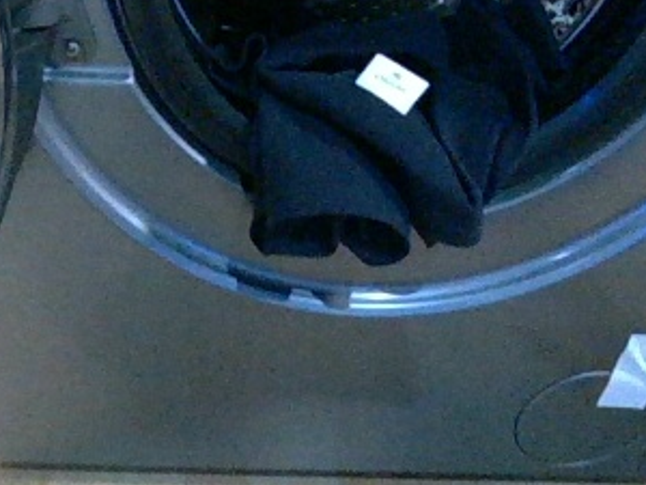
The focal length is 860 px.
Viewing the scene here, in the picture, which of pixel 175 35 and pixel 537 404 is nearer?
pixel 175 35

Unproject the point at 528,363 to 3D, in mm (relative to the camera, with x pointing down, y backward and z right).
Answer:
(90, -666, 152)

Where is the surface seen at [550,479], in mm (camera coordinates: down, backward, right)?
(210, -789, 199)

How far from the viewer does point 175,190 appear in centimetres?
57.2

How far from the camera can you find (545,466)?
28.44 inches

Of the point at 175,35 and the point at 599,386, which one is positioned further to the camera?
the point at 599,386

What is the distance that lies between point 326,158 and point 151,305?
0.583ft

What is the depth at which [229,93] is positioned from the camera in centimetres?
57.3

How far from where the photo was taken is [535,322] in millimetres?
650

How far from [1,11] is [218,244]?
0.273 m

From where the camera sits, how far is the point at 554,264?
2.049ft

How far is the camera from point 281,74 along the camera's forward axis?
0.535m

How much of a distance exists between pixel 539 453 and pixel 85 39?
0.476 metres

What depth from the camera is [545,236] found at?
0.613 metres

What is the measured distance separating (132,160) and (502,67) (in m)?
0.249

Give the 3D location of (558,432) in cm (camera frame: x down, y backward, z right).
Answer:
(14.9, -70.2, 18.3)

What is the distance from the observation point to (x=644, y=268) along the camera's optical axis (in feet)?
2.081

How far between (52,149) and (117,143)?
4.2 cm

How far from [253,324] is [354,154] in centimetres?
16.3

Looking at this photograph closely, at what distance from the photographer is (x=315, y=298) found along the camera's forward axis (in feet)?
2.027
